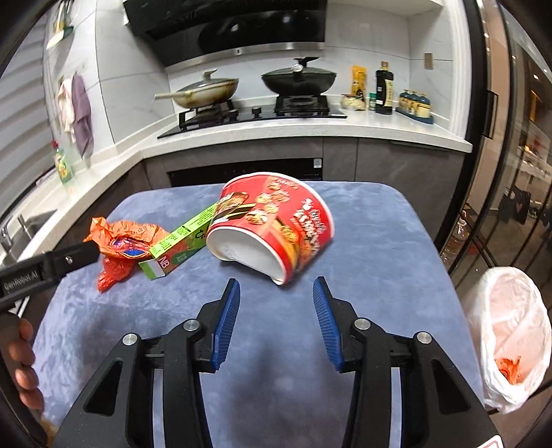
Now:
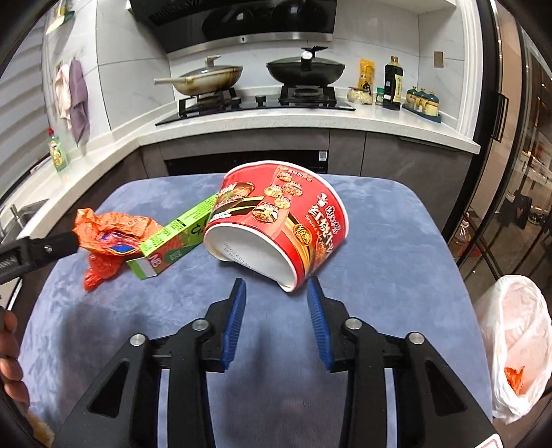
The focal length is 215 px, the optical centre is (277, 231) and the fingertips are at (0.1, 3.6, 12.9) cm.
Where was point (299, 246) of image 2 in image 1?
[285, 244]
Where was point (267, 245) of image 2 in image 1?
[259, 245]
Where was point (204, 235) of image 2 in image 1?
[206, 238]
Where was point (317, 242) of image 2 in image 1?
[302, 240]
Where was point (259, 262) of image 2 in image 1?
[255, 260]
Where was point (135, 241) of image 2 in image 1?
[144, 246]
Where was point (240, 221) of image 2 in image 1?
[235, 224]
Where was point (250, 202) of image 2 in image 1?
[244, 209]
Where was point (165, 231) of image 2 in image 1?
[172, 236]
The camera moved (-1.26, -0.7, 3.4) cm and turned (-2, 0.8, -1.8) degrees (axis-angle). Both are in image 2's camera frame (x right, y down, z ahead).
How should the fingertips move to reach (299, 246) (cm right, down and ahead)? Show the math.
Match in image 1: (285, 244)
Lens distortion: small
With the camera's turn undone = (285, 244) rotated by (2, -0.8, 1.8) degrees = (282, 237)
Shift in x = 282 - 299 = -17 px
Pixels from centre = 282 - 277 = 5 px
Depth = (focal length · move right - pixels from centre · move ahead) / shift = (215 · (-1.26) - 5 · 3.4) / (-17) = (-270.9 - 17) / (-17) = -287.9 / (-17) = 16.9 cm
Right of the camera = (x - centre x) · depth / focal length = (299 - 277) · 16.9 / 215 = 1.7 cm
Down from the camera = (y - centre y) · depth / focal length = (246 - 231) · 16.9 / 215 = 1.2 cm
From the fingertips = (right, down, depth) - fingertips = (1.7, 1.2, 16.9) - (0.1, 3.6, 12.9) = (1.6, -2.4, 4.0) cm
If I closed now, would that point be between the fingertips? no
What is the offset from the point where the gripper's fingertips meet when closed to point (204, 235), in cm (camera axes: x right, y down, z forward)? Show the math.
Match in image 1: (206, 238)
Lens distortion: small
With the camera's turn undone = (206, 238) rotated by (2, -0.8, 1.8) degrees = (203, 228)
Shift in y = 228 - 235 = -7 px, too small to triangulate
Estimated depth ≈ 19.1 cm
Right of the camera ≈ -6.7 cm
Down from the camera ≈ 0.3 cm
From the fingertips = (right, down, depth) - fingertips = (-6.7, 0.3, 19.1) - (0.1, 3.6, 12.9) = (-6.8, -3.3, 6.2) cm
If I closed now, would that point be between the fingertips? no
